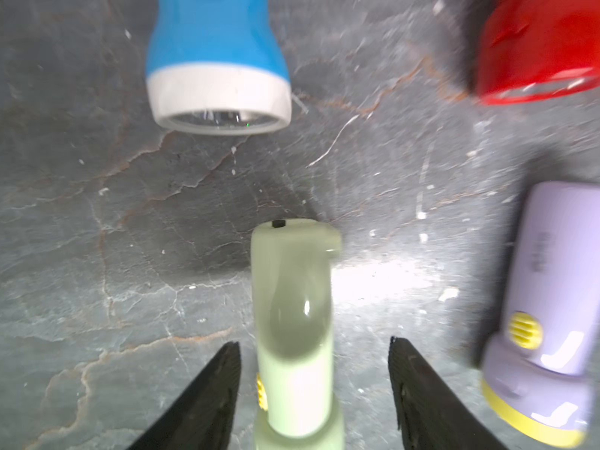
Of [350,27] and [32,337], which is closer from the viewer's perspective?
[350,27]

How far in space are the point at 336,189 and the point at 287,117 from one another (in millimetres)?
43

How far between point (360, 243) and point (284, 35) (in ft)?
0.322

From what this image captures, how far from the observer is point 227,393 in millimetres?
91

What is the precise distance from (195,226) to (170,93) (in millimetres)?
64

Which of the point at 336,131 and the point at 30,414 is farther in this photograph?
the point at 30,414

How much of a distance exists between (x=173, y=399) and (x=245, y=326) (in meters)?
0.059

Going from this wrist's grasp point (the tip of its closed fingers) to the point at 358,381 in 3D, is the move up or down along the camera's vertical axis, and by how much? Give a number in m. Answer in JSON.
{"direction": "down", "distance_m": 0.042}

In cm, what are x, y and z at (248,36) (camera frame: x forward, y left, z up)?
(7.5, 1.5, 5.3)

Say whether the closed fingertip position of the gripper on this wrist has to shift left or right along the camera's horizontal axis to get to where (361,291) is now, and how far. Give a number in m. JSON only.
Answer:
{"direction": "right", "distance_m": 0.028}

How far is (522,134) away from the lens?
12.2 cm

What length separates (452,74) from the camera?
0.373ft

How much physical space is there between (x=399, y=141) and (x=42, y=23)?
15.7cm

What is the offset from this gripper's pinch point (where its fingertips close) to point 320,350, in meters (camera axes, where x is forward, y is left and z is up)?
(0.011, -0.002, -0.003)

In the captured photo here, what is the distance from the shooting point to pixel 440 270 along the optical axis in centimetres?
13.8

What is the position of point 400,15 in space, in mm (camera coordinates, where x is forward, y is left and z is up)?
(107, -45, 88)

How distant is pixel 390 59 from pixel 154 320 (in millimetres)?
169

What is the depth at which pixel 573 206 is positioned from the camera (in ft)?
0.344

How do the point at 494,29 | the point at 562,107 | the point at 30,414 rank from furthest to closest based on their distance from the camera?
the point at 30,414, the point at 562,107, the point at 494,29

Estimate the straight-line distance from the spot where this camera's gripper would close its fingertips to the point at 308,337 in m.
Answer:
0.009

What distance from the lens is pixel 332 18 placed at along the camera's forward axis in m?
0.106

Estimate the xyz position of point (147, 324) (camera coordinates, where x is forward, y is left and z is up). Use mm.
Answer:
(139, 79, -48)

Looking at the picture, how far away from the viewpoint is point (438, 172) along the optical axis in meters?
0.125

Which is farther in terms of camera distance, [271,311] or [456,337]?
[456,337]

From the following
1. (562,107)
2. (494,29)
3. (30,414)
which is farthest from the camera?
(30,414)

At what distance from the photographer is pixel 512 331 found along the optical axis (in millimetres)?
130

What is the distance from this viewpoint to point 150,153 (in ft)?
0.386
